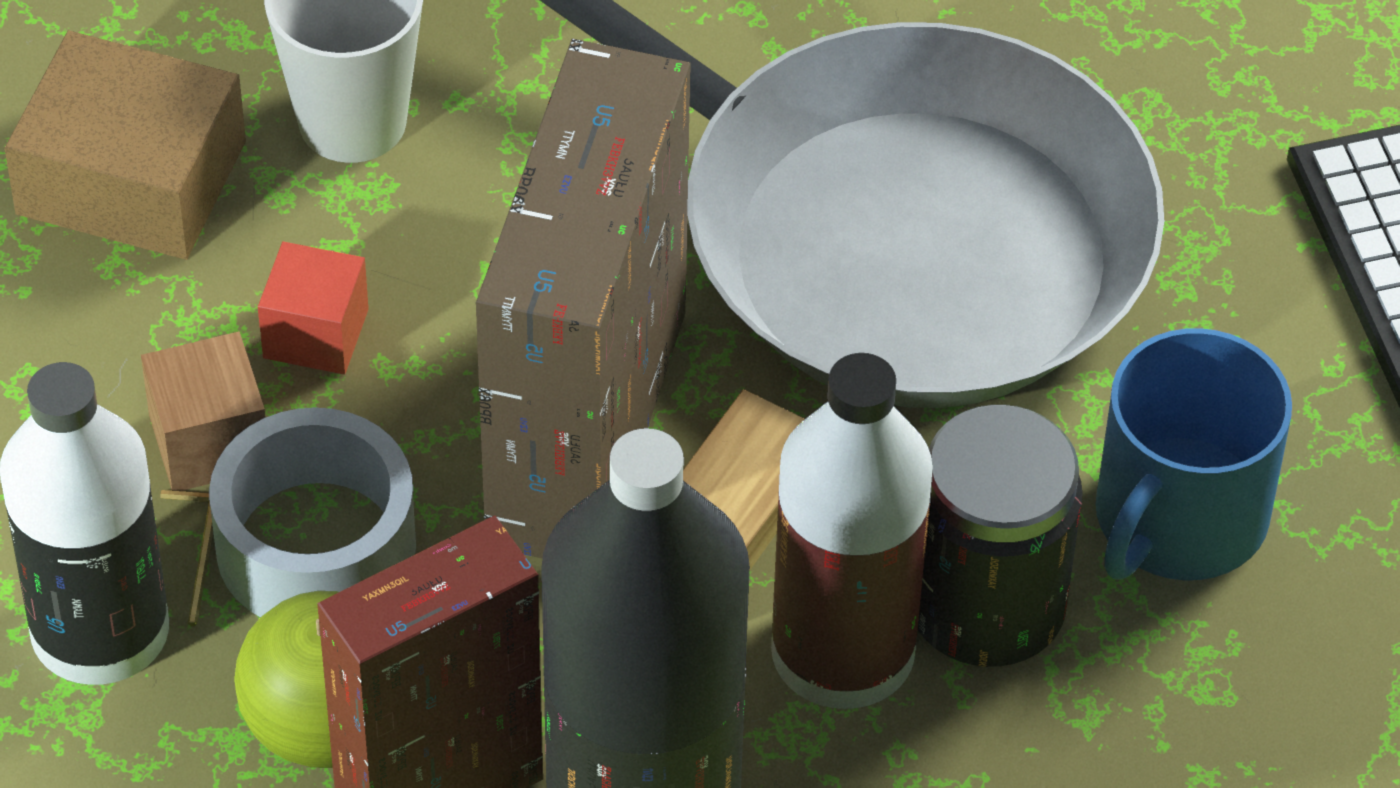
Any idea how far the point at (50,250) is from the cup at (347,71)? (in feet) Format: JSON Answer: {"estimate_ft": 0.6}
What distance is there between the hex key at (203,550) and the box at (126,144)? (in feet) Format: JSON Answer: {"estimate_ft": 0.7}
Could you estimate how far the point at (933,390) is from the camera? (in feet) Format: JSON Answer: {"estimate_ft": 7.3}
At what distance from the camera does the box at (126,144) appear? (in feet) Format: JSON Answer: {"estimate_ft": 7.5}
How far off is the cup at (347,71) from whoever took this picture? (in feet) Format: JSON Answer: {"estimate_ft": 7.5}
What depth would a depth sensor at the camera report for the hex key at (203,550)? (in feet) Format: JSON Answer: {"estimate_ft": 7.2}
